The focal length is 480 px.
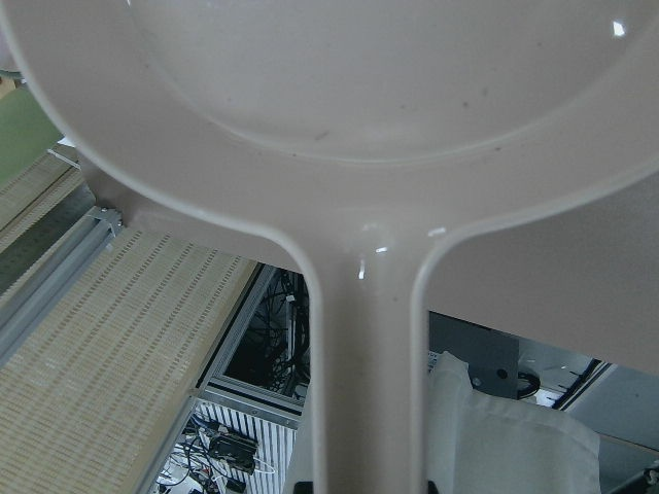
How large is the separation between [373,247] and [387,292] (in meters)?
0.013

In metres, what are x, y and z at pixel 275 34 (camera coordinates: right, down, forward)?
(-0.019, -0.076, 0.168)

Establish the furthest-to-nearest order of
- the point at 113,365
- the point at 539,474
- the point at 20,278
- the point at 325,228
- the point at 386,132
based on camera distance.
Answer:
the point at 113,365
the point at 539,474
the point at 20,278
the point at 386,132
the point at 325,228

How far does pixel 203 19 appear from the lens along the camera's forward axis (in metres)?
0.169

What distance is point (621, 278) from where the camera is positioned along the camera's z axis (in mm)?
453

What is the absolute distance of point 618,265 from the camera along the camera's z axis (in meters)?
0.443

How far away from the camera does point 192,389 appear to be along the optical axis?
1.067m

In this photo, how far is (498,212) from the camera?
0.377 ft

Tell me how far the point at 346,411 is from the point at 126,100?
11.8 cm

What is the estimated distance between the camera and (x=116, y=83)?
0.511 ft

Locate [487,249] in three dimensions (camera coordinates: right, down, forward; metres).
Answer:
(0.157, 0.000, 0.478)

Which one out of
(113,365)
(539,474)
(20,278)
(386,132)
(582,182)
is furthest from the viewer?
(113,365)

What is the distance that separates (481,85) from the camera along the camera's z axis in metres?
0.156

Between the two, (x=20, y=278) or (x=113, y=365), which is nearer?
(x=20, y=278)

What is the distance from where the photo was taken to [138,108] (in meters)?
0.155

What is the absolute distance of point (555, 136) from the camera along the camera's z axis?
0.136 m

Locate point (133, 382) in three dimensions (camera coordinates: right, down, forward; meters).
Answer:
(-0.420, 0.283, 1.023)

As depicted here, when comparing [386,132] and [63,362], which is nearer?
[386,132]

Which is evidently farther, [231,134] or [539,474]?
[539,474]

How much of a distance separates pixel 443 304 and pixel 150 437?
0.729 m

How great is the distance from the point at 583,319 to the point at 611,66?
1.406 ft

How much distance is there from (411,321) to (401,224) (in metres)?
0.027

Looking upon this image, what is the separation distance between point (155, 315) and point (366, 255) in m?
1.083
